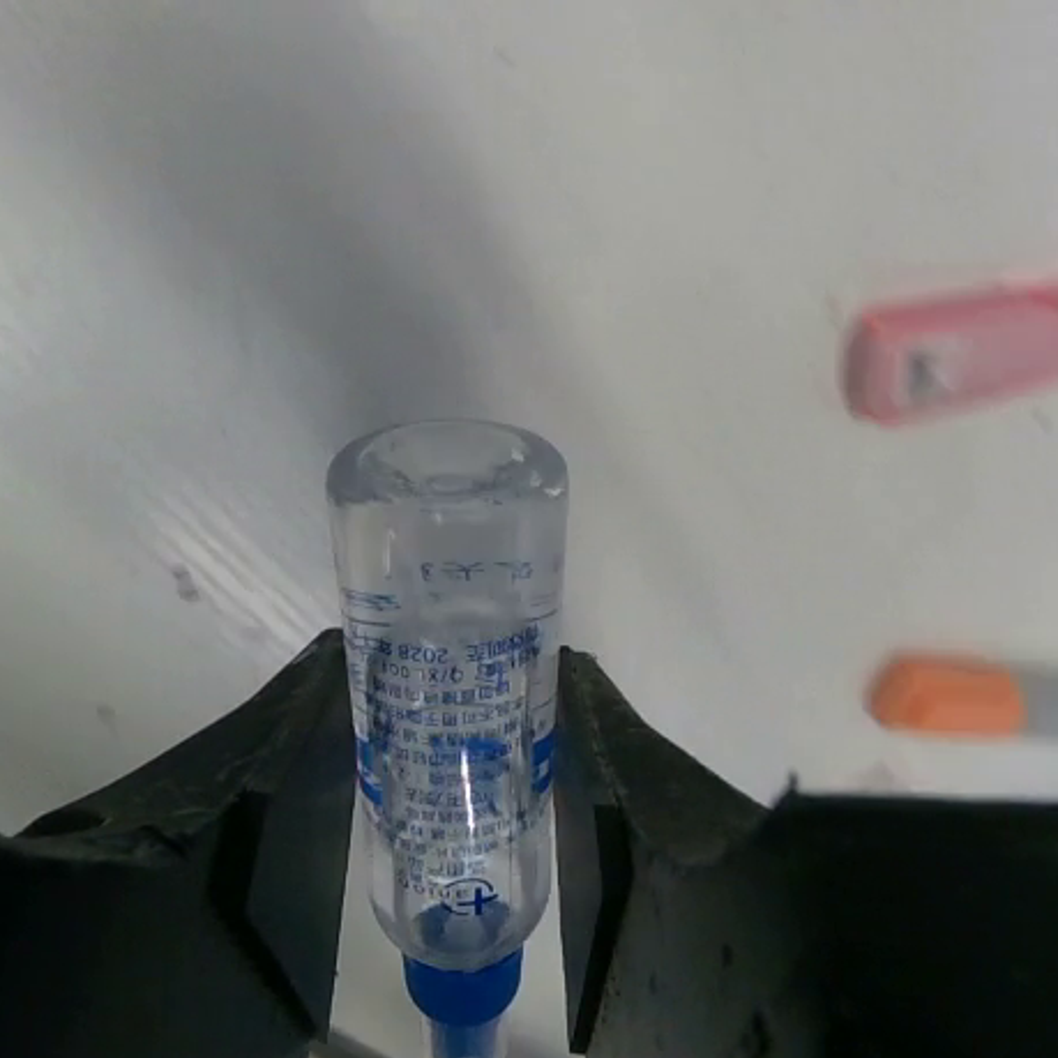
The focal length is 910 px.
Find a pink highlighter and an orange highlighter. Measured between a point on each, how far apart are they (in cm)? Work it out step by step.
Pink highlighter: pixel (936, 356), depth: about 20.5 cm
Orange highlighter: pixel (932, 692), depth: about 26.6 cm
Offset across the image: about 9.0 cm
Depth offset = 26.6 - 20.5 = 6.1 cm
Straight-line distance = sqrt(offset across the image^2 + depth offset^2) = sqrt(9.0^2 + 6.1^2) = 10.9 cm
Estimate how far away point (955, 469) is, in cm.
23.6
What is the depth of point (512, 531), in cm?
13.3
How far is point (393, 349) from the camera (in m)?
0.184
